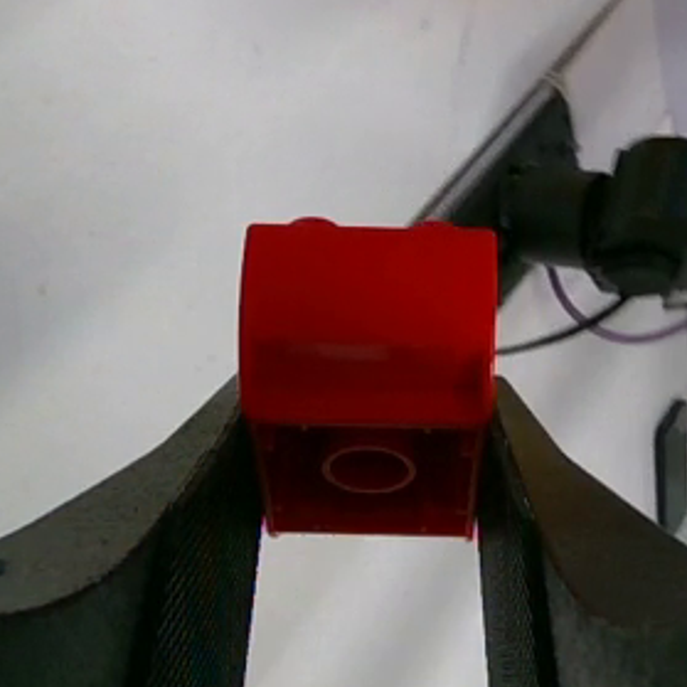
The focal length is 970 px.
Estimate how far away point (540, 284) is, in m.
0.703
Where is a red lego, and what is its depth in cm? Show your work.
Pixel: (368, 326)
Endpoints: (239, 375), (492, 379)
Apparent size = √((492 − 239)² + (379 − 375)²) = 253 px
Actual size ≈ 3.1 cm
Distance = focal length × actual size ÷ apparent size = 970 × 3.1 ÷ 253 = 11.9 cm
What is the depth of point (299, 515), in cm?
14.1
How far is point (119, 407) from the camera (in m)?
0.379
